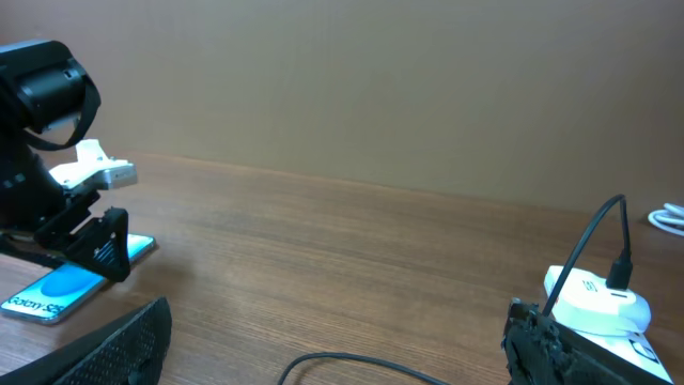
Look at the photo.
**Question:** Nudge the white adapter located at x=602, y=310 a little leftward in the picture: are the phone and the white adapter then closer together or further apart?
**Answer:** closer together

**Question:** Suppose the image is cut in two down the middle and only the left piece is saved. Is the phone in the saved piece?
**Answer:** yes

